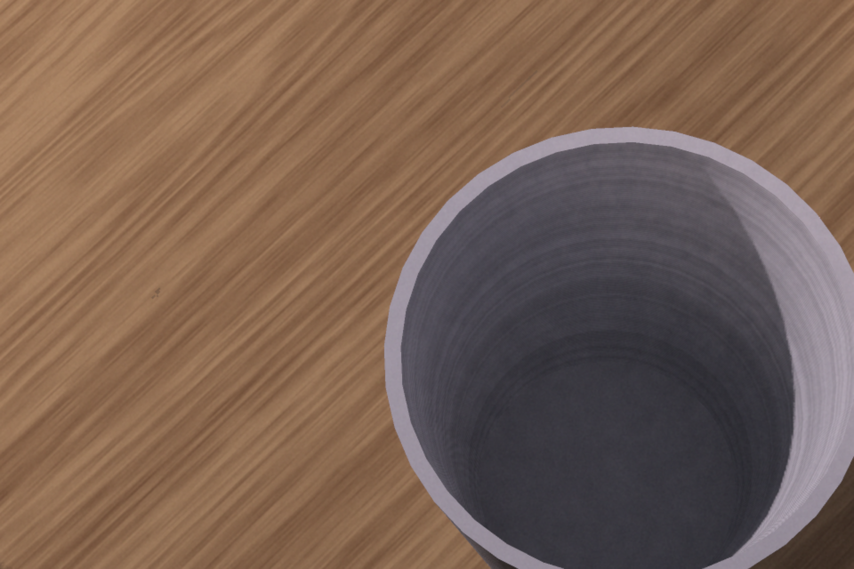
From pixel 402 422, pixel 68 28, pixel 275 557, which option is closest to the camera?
pixel 402 422

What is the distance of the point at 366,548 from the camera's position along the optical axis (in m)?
0.56

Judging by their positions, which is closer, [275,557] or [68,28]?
[275,557]

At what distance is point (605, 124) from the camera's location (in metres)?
0.59

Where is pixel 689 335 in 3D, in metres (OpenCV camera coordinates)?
(0.055, 0.011, 0.541)

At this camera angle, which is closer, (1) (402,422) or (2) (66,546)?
(1) (402,422)

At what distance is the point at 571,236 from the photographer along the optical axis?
1.666 feet

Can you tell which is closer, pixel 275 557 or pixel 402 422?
pixel 402 422

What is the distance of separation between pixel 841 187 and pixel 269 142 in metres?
0.13

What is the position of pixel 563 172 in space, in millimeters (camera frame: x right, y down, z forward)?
(25, -21, 483)

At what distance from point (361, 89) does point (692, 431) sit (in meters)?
0.11

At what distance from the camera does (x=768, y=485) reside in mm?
521

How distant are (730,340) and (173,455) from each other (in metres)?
0.13

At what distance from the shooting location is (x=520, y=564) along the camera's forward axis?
0.45 metres

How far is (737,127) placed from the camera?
0.59m

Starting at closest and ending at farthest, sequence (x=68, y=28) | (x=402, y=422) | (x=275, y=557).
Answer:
(x=402, y=422) < (x=275, y=557) < (x=68, y=28)

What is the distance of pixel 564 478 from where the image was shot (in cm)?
55.8

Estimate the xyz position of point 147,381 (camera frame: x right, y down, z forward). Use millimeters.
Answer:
(-62, 22, 572)

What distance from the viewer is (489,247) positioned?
1.620ft

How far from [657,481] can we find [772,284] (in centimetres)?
7.7

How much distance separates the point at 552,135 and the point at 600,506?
0.287 feet

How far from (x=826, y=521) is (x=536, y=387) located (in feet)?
0.23

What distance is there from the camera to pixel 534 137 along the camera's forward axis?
58.7cm
